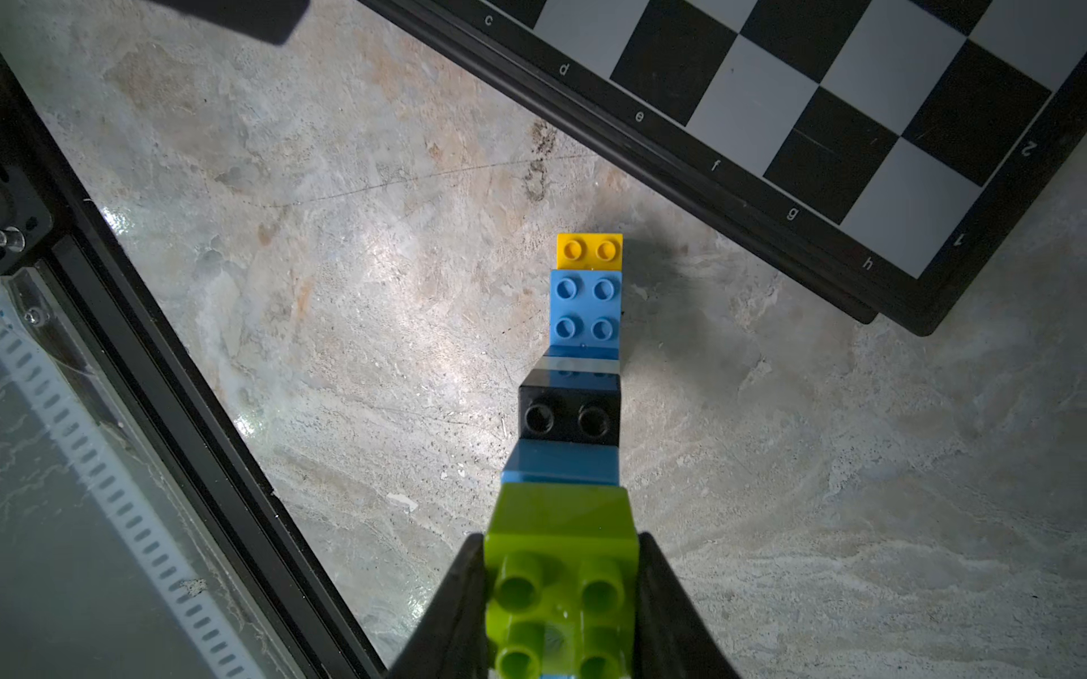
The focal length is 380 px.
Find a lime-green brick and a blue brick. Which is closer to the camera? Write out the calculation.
Lime-green brick: at (560, 543), depth ~ 8.1 cm
Blue brick: at (541, 460), depth ~ 11.4 cm
Comparison: 8.1 < 11.4
Answer: lime-green brick
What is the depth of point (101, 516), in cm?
29.1
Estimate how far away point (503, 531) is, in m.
0.08
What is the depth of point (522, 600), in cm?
7.4
